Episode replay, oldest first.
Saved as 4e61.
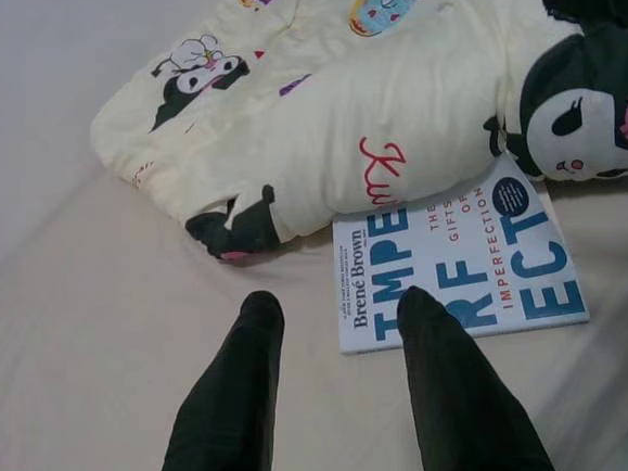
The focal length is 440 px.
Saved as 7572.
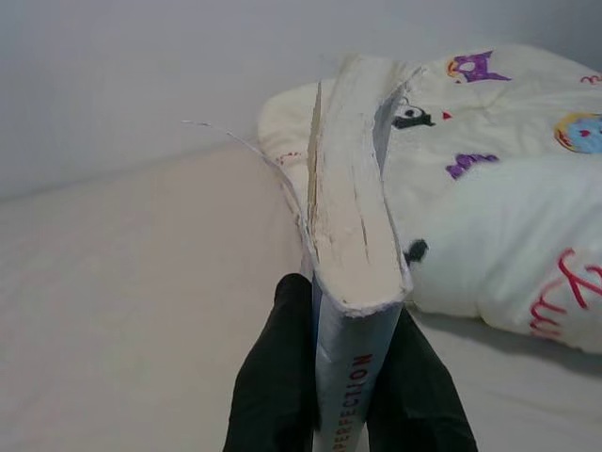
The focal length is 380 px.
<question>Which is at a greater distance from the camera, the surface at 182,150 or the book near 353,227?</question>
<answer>surface at 182,150</answer>
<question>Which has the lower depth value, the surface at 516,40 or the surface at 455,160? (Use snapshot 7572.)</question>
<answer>surface at 455,160</answer>
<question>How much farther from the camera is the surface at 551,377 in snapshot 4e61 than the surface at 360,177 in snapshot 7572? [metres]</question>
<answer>0.249</answer>
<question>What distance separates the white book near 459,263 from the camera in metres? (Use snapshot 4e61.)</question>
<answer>0.392</answer>
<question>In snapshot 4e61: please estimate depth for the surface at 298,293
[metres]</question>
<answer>0.461</answer>
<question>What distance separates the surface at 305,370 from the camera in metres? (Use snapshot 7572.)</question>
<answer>0.068</answer>
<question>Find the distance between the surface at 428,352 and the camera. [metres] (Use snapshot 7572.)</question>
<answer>0.071</answer>
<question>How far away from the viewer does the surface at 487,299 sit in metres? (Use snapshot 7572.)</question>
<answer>0.302</answer>
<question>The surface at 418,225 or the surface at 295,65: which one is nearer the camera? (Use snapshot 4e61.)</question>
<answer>surface at 418,225</answer>
